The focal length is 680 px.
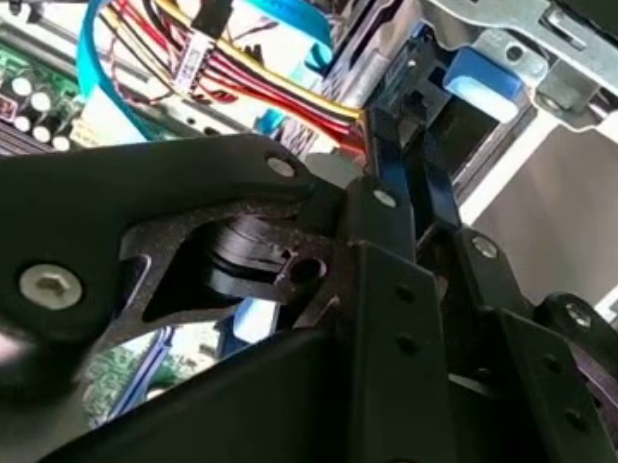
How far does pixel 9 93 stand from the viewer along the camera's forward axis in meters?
0.308

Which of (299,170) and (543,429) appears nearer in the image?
(543,429)

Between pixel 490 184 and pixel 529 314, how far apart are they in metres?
0.055

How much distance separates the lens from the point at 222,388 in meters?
0.076

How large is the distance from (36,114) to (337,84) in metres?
0.178

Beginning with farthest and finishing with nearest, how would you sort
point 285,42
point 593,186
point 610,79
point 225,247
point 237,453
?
point 285,42 → point 593,186 → point 610,79 → point 225,247 → point 237,453

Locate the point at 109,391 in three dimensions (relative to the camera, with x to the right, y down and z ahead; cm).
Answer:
(-11.8, 9.5, 41.5)

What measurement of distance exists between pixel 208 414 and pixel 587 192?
191 mm

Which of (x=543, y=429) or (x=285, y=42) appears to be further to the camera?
(x=285, y=42)

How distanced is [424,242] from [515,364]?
42mm

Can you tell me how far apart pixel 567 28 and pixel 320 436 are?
0.094 meters

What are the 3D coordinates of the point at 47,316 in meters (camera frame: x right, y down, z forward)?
(-0.026, 0.008, 0.069)

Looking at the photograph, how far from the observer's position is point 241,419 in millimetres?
74

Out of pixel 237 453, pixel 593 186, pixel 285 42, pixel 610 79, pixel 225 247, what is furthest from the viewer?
pixel 285 42

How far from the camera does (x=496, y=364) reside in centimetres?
9.6

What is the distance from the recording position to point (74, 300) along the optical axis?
2.85 inches

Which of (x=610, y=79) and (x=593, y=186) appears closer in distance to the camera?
(x=610, y=79)

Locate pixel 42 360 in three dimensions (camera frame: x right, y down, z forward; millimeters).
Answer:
(-26, 13, 69)

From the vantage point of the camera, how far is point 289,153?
0.384 ft

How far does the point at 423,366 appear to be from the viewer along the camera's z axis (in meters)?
0.081

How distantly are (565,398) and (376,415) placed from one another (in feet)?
0.101

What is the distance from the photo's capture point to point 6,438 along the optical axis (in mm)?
70

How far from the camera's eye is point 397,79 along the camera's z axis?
0.155 meters
